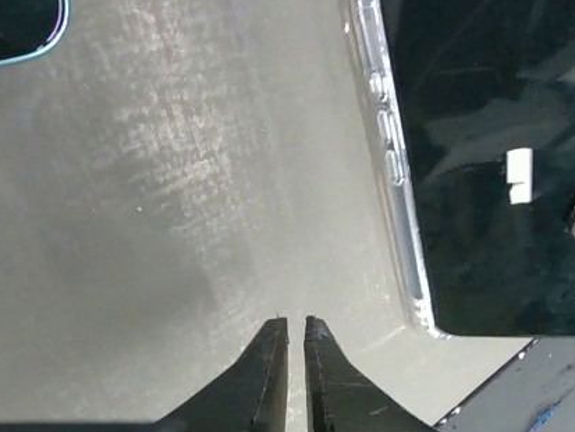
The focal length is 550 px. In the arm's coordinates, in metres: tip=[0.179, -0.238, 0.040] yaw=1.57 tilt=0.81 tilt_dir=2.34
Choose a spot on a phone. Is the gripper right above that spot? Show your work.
Phone: at (504, 38)
Going straight down, the gripper lands at: (239, 299)
Offset right in the picture ≈ 0.069 m
Offset up in the picture ≈ 0.075 m
Picture right, in the arm's axes = (cos(yaw), sin(yaw)) = (cos(1.57), sin(1.57)) = (0.001, 1.000)
Picture up, in the arm's axes = (-sin(yaw), cos(yaw)) = (-1.000, 0.001)
Move = offset right × picture right + offset up × picture up = 0.069 × (0.001, 1.000) + 0.075 × (-1.000, 0.001) = (-0.075, 0.069) m
Goal = tip + move = (0.179, -0.238) + (-0.075, 0.069) = (0.104, -0.169) m
Length of the move = √((-0.075)² + 0.069²) = 0.102 m
Lined up (within 0.02 m)? 0.102 ≥ 0.02, so no
